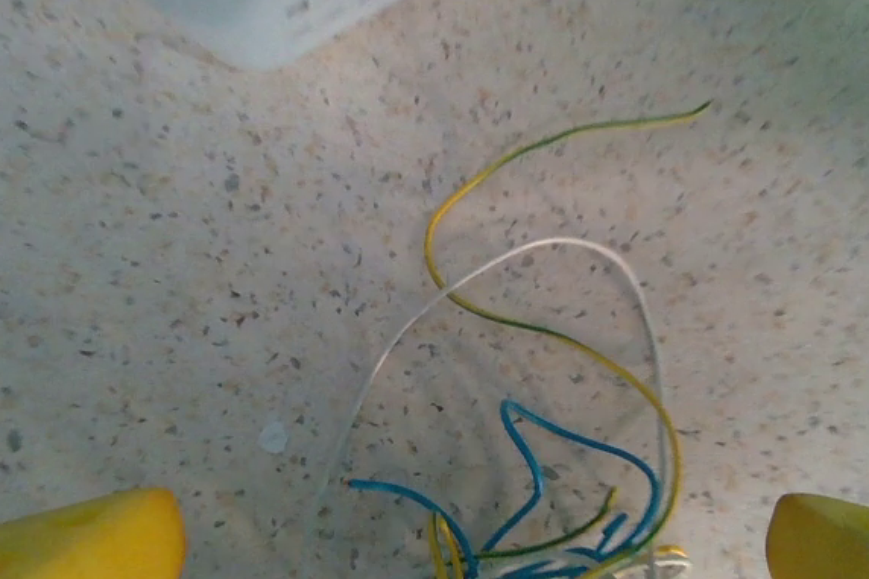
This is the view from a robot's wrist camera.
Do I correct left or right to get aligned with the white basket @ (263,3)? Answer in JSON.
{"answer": "left"}

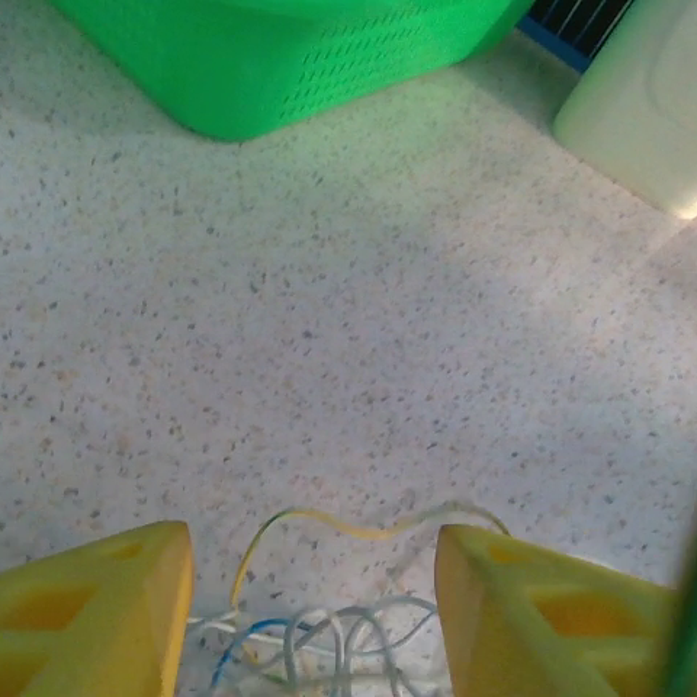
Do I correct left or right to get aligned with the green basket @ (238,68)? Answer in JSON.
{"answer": "left"}

